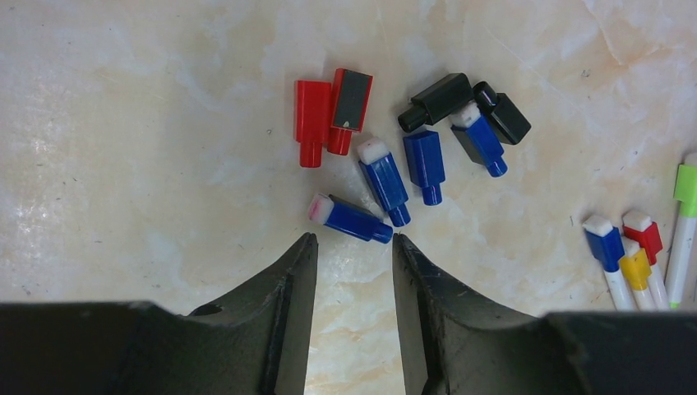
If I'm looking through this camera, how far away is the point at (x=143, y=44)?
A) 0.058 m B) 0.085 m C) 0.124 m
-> C
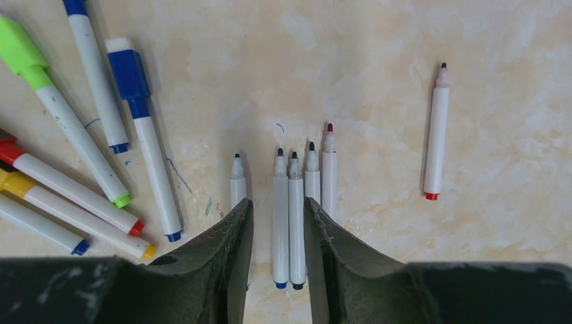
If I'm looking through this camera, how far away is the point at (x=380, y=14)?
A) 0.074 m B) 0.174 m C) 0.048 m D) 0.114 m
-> B
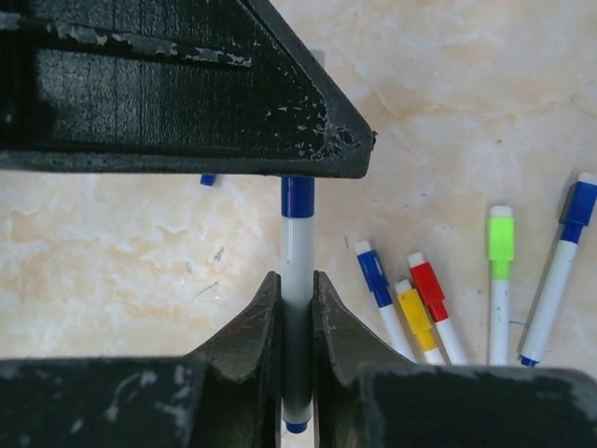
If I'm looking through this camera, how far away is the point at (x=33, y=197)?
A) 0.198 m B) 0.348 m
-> B
